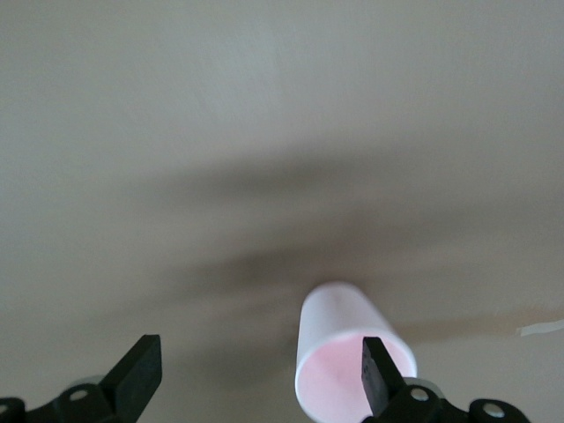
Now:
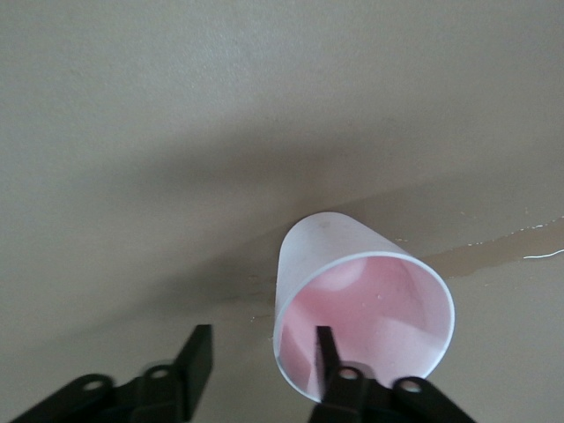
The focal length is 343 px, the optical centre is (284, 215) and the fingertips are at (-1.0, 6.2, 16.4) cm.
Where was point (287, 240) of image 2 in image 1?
[308, 301]
